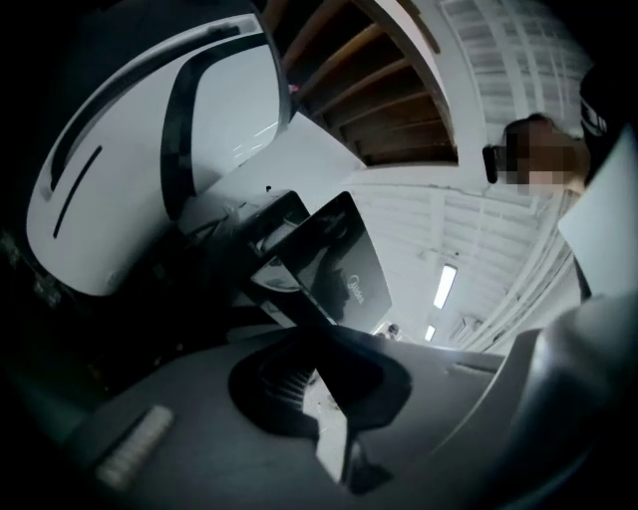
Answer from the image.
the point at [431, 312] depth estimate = 10.2 feet
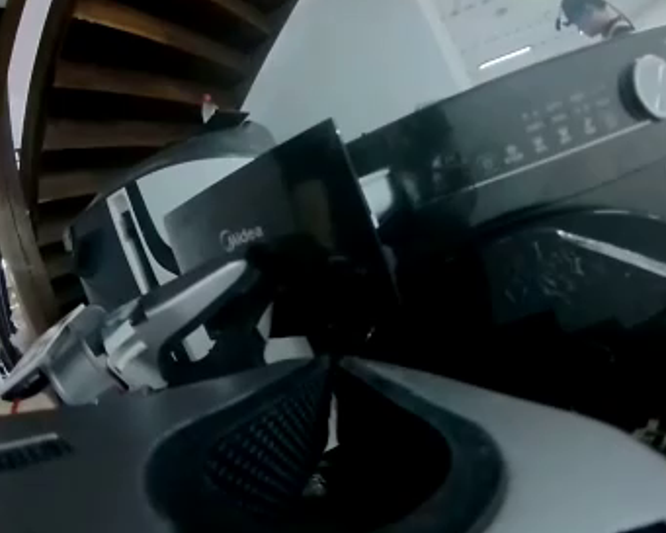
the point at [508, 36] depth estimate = 8.9 feet
